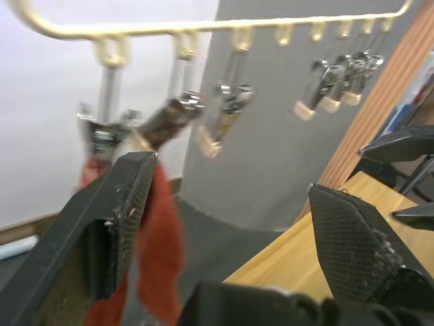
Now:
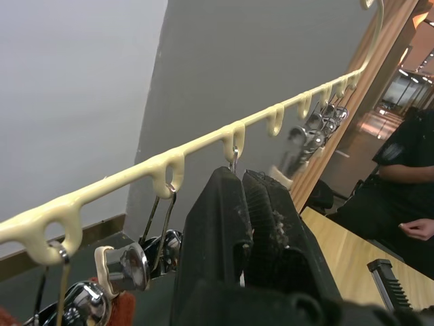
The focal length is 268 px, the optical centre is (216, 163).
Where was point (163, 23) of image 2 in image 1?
out of view
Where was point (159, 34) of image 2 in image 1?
out of view
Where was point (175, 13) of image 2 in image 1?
out of view
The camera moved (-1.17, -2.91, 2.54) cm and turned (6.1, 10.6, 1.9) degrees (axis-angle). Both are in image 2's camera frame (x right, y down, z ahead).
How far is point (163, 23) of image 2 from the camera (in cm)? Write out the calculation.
Match in image 1: out of view, so can't triangulate
Depth by eye ≈ 84.8 cm
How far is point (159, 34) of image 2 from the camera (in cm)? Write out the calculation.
Match in image 1: out of view, so can't triangulate
Depth by eye ≈ 91.8 cm
